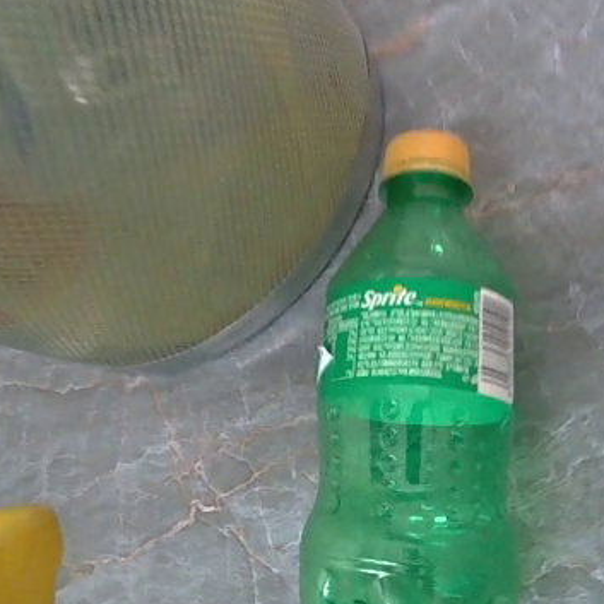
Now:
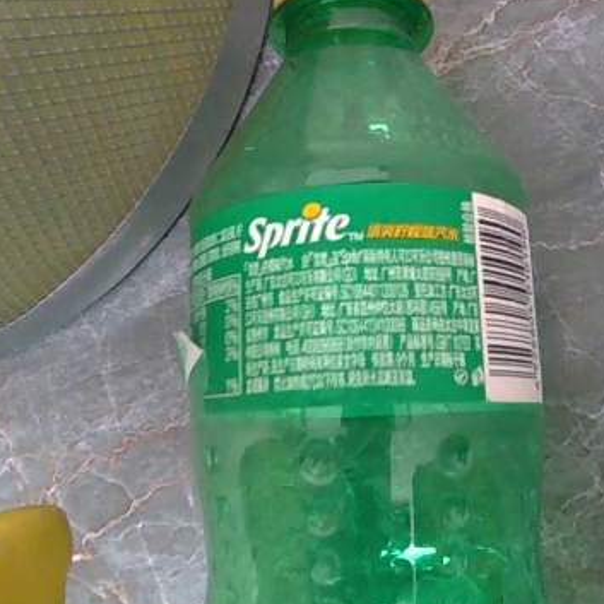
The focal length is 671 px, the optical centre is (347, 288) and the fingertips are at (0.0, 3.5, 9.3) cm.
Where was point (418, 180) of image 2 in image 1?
[454, 278]
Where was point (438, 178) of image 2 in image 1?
[464, 279]
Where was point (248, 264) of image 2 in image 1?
[363, 313]
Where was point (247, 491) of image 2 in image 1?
[351, 429]
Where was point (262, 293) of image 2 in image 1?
[369, 327]
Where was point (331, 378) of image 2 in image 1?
[400, 371]
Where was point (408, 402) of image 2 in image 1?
[437, 387]
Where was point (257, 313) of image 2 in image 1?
[365, 337]
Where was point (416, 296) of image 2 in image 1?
[446, 336]
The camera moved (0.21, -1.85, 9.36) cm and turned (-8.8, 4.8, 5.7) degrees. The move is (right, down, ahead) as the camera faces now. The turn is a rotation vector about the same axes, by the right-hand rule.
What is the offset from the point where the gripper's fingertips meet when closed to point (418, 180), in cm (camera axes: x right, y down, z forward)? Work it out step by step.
Match in image 1: (454, 278)
Lens distortion: small
Corrected for the turn = (454, 278) rotated by (8.8, -4.8, -5.7) degrees = (391, 167)
Disparity in x = 391 − 418 = -27 px
Pixels from centre = 391 − 347 = 44 px
Depth = (focal length × move right − pixels from centre × move ahead) / disparity = (671 × 0.21 − 44 × 9.36) / (-27) = (140.91 − 411.84) / (-27) = -270.93 / (-27) = 10.0 cm
Right of the camera = (x − centre x) × depth / focal length = (418 − 347) × 10.0 / 671 = 1.1 cm
Down from the camera = (y − centre y) × depth / focal length = (180 − 288) × 10.0 / 671 = -1.6 cm
Offset = (right, down, depth) − fingertips = (1.1, -1.6, 10.0) − (0.0, 3.5, 9.3) = (1.1, -5.1, 0.7) cm
Is that point where the fingertips would close? no
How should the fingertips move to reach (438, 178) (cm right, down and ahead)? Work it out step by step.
Match in image 1: (464, 279)
Lens distortion: small
Corrected for the turn = (464, 279) rotated by (8.8, -4.8, -5.7) degrees = (401, 167)
Disparity in x = 401 − 438 = -37 px
Pixels from centre = 401 − 347 = 54 px
Depth = (focal length × move right − pixels from centre × move ahead) / disparity = (671 × 0.21 − 54 × 9.36) / (-37) = (140.91 − 505.44) / (-37) = -364.53 / (-37) = 9.9 cm
Right of the camera = (x − centre x) × depth / focal length = (438 − 347) × 9.9 / 671 = 1.3 cm
Down from the camera = (y − centre y) × depth / focal length = (178 − 288) × 9.9 / 671 = -1.6 cm
Offset = (right, down, depth) − fingertips = (1.3, -1.6, 9.9) − (0.0, 3.5, 9.3) = (1.3, -5.1, 0.6) cm
Is that point where the fingertips would close? no
